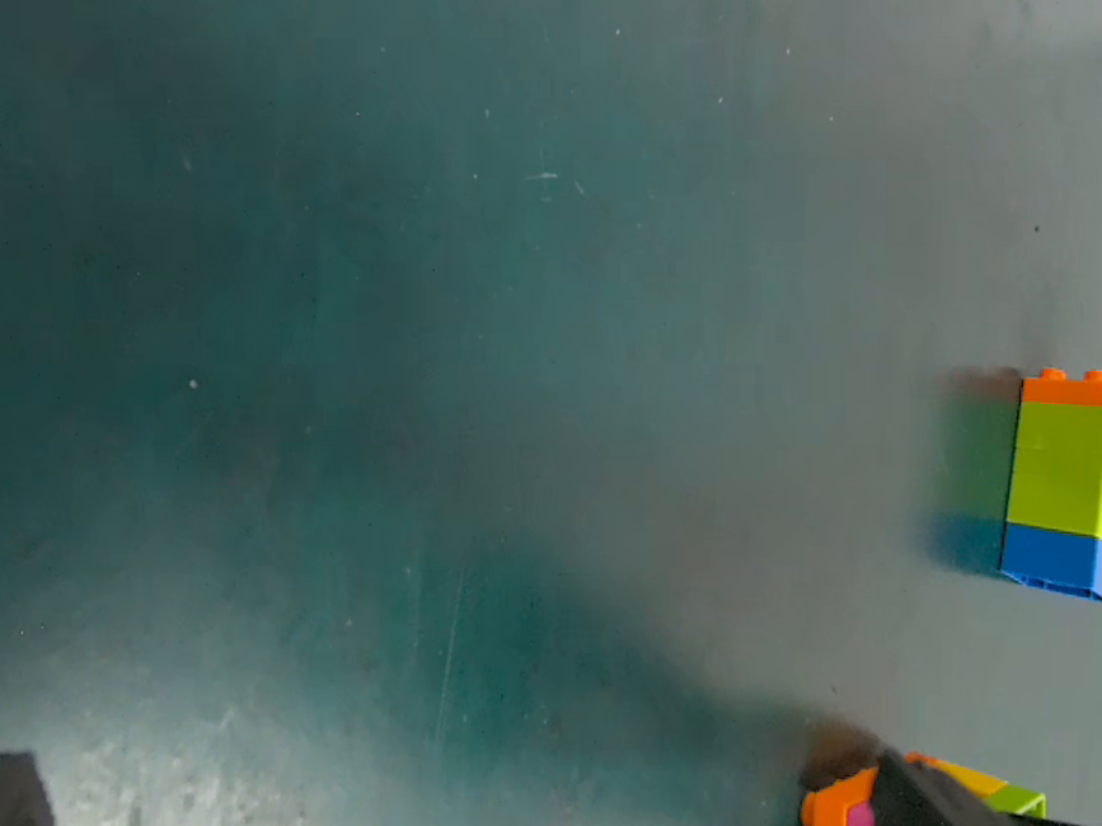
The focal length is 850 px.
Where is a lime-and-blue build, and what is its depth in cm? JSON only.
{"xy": [1084, 440], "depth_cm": 32.5}
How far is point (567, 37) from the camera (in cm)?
17.8
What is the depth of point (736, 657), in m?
0.218
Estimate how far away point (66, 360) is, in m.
0.116
